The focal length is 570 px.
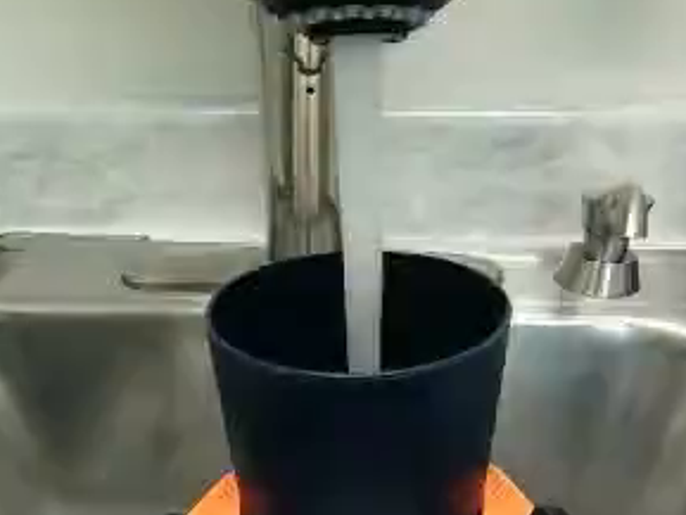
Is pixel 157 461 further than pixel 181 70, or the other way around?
pixel 181 70

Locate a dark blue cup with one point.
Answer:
(369,506)

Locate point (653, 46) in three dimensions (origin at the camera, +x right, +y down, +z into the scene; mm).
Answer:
(214, -141, 425)

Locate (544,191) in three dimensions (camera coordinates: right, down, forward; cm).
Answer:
(15.0, -4.7, 44.2)

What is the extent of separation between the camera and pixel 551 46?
431 millimetres

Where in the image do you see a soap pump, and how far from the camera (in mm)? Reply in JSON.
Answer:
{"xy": [608, 243], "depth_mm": 362}

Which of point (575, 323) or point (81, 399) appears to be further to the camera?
point (81, 399)

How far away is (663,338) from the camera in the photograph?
0.32 m

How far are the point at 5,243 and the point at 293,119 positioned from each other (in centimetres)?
28.4

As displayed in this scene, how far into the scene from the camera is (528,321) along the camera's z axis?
0.34 metres

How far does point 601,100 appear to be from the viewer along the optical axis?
43.6cm

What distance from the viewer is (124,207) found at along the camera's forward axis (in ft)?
1.56

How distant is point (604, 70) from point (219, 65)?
0.896ft

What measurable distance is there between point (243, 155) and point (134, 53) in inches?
4.02

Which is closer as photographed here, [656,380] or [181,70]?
[656,380]

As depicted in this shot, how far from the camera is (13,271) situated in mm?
420

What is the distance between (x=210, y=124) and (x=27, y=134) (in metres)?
0.14

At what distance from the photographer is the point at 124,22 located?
44.8cm

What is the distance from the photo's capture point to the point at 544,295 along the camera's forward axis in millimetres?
361
